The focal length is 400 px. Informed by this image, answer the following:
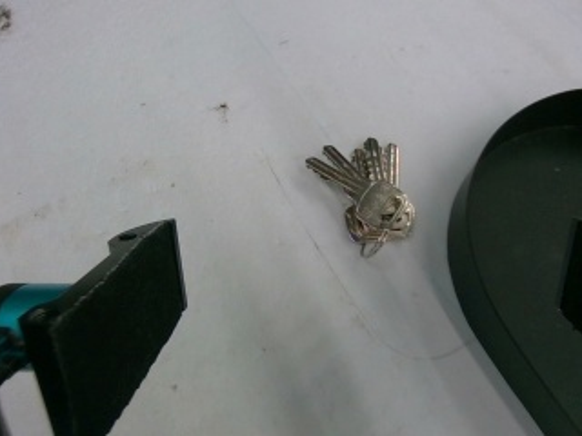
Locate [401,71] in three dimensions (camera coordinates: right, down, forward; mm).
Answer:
(62, -82, 216)

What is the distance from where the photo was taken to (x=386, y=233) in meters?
0.18

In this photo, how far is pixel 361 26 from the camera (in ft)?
0.76

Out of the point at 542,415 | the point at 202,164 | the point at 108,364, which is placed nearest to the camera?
the point at 108,364

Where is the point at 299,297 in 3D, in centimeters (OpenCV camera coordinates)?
(0.4, 3.4, 17.2)

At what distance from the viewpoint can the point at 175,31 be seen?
0.782ft

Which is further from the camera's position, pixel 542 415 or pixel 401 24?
pixel 401 24

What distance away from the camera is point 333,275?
175 millimetres

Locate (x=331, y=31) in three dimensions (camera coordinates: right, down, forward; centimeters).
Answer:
(2.4, -11.0, 23.1)

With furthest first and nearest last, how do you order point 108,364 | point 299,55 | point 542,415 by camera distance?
point 299,55, point 542,415, point 108,364

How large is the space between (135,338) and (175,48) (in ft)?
0.66

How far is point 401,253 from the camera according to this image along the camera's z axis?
17.6 cm

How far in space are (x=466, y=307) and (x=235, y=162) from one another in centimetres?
12.7

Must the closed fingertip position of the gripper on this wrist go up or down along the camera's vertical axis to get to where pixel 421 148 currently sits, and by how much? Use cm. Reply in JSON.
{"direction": "up", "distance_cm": 4.2}

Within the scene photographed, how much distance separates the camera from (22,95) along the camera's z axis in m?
0.23

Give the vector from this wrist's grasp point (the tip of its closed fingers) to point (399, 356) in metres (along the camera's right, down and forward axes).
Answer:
(0.026, 0.051, 0.048)

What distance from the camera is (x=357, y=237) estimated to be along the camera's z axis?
18.0cm

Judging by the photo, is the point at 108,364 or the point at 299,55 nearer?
the point at 108,364

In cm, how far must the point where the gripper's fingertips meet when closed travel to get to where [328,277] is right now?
6.7

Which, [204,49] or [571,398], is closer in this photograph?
[571,398]

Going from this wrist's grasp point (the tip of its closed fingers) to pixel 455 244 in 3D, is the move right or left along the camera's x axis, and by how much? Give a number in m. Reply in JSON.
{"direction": "right", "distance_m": 0.051}

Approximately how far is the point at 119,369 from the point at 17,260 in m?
0.15

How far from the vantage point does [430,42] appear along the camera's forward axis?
22.3 cm

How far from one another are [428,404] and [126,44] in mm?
245

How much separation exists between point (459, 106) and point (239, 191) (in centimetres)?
12.5

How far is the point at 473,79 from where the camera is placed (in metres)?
0.21
